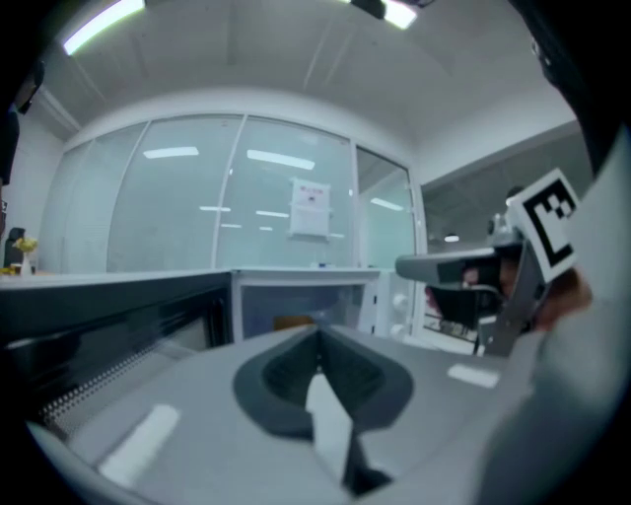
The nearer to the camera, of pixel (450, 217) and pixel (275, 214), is pixel (275, 214).
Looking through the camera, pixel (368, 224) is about 1.35 m away.
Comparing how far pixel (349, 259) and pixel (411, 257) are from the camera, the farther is pixel (349, 259).
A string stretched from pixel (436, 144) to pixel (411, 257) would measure 2.37 m.
